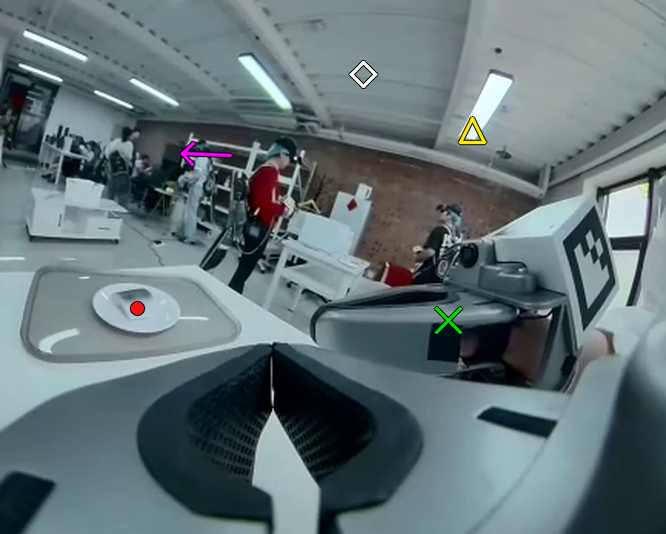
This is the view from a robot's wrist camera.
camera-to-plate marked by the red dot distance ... 1.0 feet.
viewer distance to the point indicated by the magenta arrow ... 13.2 feet.
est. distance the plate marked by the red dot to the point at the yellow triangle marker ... 12.3 feet.
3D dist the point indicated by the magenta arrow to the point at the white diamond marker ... 13.5 feet.
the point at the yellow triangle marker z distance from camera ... 8.8 feet.
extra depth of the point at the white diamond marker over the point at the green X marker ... 8.1 feet.
